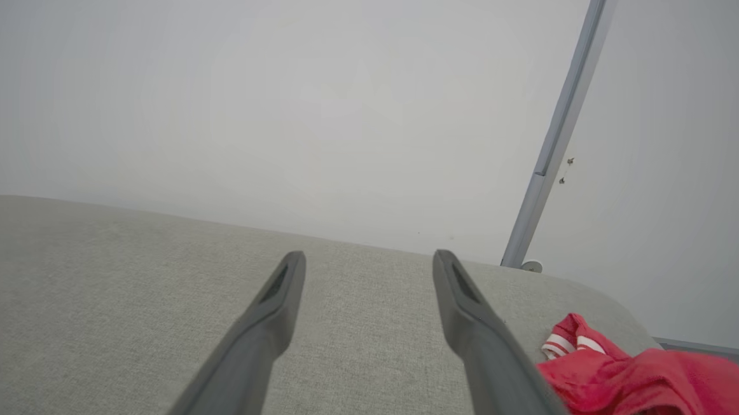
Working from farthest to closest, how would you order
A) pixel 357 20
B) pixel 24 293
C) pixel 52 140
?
pixel 52 140 > pixel 357 20 > pixel 24 293

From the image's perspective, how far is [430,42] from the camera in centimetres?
48.2

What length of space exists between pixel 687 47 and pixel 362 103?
558 millimetres

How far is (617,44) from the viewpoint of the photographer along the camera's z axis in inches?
20.19

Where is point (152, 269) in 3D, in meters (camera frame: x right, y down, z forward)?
(-0.238, 0.069, 0.336)

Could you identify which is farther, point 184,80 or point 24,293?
point 184,80

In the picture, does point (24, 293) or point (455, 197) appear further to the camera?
point (455, 197)

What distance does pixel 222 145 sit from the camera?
0.584m

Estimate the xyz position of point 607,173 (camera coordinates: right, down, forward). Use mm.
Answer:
(459, -64, 601)

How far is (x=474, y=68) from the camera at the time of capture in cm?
49.5

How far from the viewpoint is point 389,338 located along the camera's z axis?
29.2 centimetres

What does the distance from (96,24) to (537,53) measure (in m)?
0.725

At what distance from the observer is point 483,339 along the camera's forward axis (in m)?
0.069

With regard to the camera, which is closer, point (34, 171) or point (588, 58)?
point (588, 58)

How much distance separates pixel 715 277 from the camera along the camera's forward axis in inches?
26.65

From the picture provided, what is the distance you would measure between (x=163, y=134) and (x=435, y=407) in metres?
0.632

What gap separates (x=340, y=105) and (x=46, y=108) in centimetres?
59.3

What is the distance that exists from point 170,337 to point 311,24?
0.463 m

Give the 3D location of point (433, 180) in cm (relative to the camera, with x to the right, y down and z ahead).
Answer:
(12.0, -4.8, 57.9)

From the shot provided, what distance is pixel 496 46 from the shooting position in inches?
18.87

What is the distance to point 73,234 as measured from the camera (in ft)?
1.283

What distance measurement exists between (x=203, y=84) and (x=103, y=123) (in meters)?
0.235

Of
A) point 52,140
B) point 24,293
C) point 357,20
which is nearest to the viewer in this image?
point 24,293
